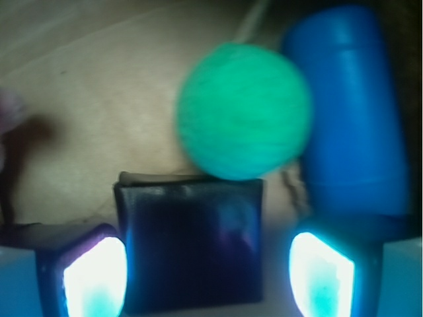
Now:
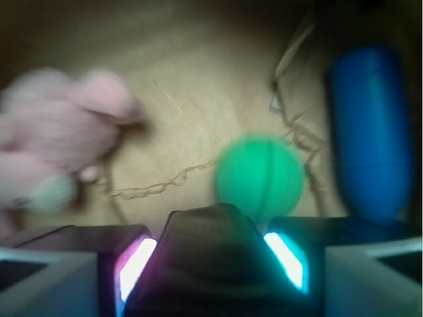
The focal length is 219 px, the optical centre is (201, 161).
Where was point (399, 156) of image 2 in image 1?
[388, 147]
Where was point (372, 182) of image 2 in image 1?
[351, 190]
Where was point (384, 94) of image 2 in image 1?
[360, 53]
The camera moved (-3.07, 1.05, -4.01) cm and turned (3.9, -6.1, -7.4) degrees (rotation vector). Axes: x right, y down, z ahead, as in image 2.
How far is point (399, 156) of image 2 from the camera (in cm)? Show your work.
Same point in image 1: (388, 147)
Lens distortion: too large to triangulate
Depth ≈ 10.0 cm
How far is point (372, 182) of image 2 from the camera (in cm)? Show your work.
Same point in image 1: (351, 190)
Lens distortion: too large to triangulate
Depth ≈ 10.3 cm
